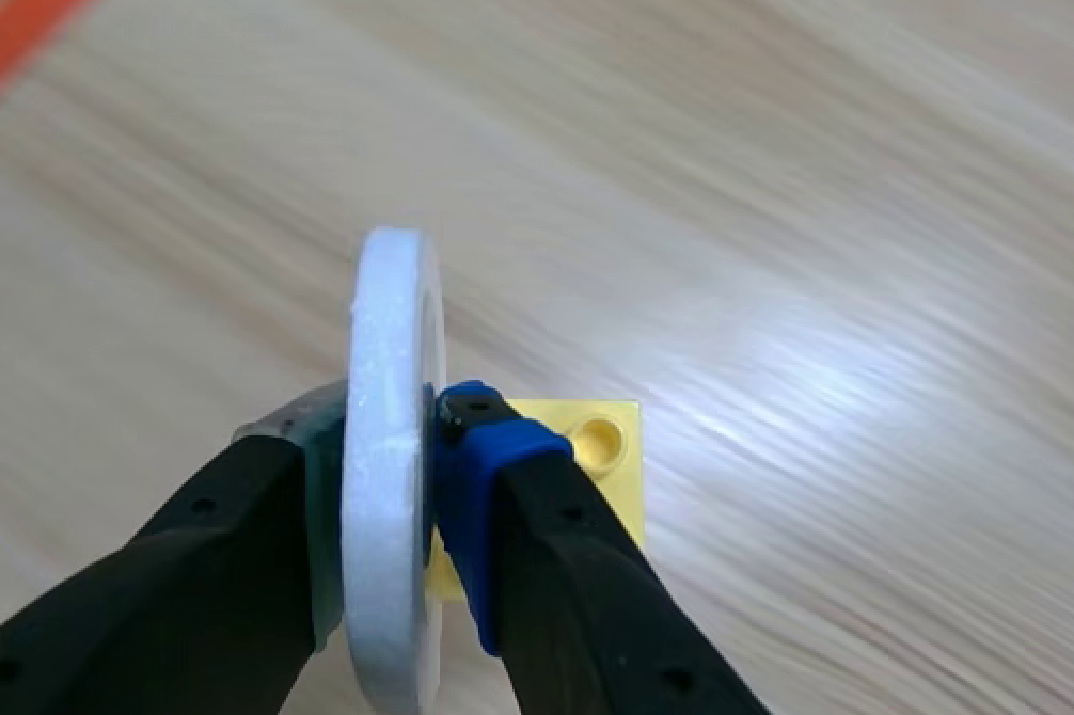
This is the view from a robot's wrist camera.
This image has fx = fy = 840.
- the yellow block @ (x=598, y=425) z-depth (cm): 14
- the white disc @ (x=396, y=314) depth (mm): 104
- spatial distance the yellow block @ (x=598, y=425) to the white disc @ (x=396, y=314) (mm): 51
